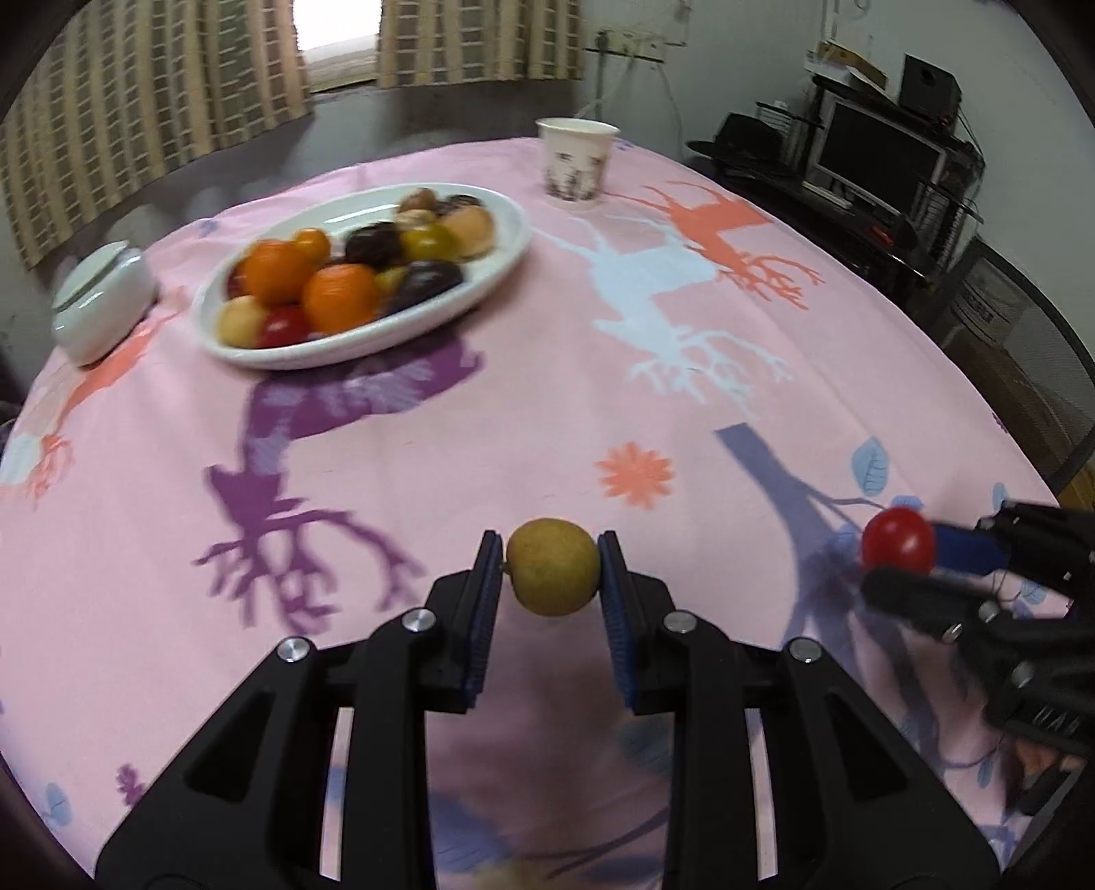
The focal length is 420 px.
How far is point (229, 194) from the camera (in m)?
0.67
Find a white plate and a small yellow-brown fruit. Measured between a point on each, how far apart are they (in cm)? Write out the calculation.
White plate: pixel (343, 214), depth: about 31.8 cm
Small yellow-brown fruit: pixel (553, 561), depth: about 10.6 cm
Gap across the image: about 30.3 cm
Depth gap = 31.8 - 10.6 = 21.2 cm
Straight-line distance = sqrt(gap across the image^2 + depth gap^2) = sqrt(30.3^2 + 21.2^2) = 37.0 cm
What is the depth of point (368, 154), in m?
0.78
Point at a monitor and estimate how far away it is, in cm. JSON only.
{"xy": [857, 159], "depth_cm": 83.6}
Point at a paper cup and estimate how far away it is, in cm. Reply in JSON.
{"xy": [575, 146], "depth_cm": 30.3}
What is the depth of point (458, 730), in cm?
11.1
